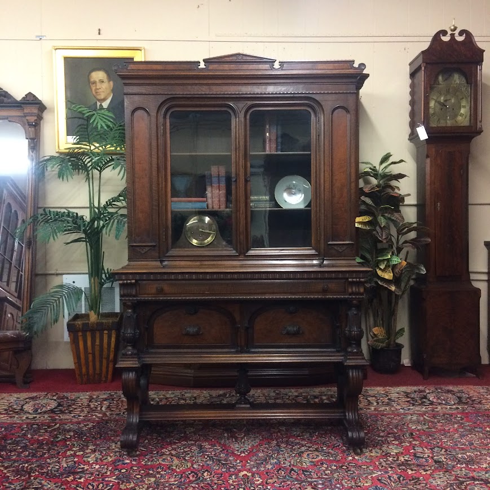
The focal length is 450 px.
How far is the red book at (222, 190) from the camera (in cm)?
243.4
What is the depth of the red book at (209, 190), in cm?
244.5
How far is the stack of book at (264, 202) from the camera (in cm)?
244.3
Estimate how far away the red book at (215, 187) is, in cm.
244.1
